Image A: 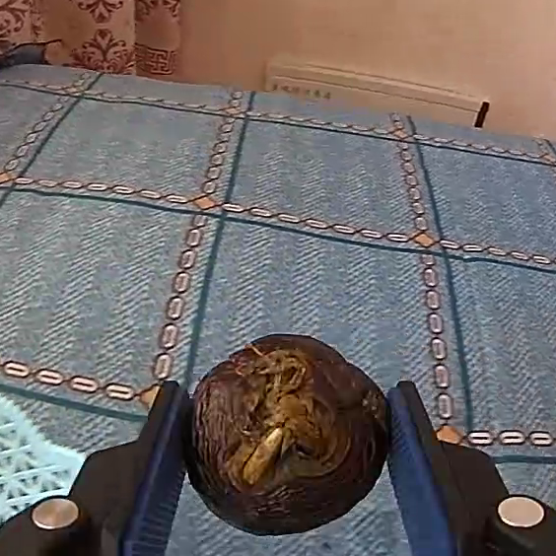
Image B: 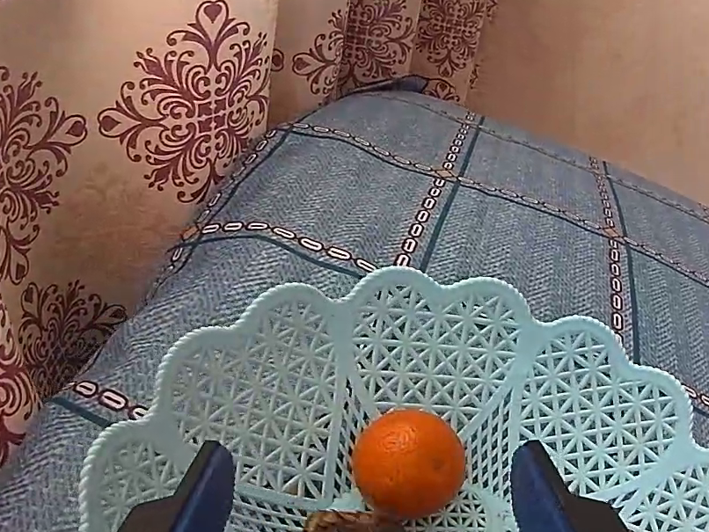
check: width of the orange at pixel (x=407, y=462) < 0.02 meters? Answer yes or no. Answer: no
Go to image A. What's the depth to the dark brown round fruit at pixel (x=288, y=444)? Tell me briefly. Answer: I'd estimate 0.098 meters.
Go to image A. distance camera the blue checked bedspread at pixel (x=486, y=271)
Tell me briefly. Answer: Approximately 0.329 meters.
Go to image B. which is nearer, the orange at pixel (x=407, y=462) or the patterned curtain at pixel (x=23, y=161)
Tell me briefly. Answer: The orange sits closer.
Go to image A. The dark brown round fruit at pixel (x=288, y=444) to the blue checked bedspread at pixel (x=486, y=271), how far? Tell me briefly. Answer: I'd say 0.259 meters.
